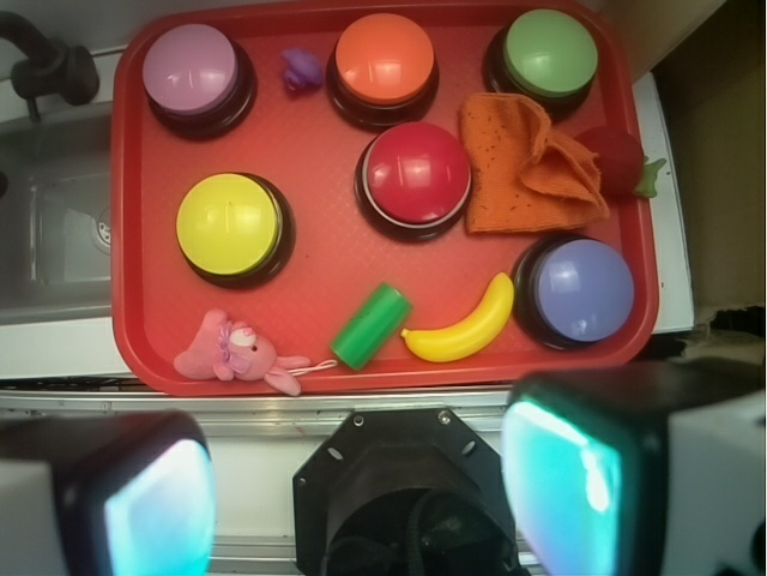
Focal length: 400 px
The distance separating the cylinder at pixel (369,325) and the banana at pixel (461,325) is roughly 67 mm.
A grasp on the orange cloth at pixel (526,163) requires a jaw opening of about 84 mm.
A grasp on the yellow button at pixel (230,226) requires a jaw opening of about 69 mm.
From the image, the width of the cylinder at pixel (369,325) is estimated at 27 mm.
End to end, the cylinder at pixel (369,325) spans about 61 mm.
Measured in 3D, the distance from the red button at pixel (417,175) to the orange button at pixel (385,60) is 86 mm.
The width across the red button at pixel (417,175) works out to 74 mm.
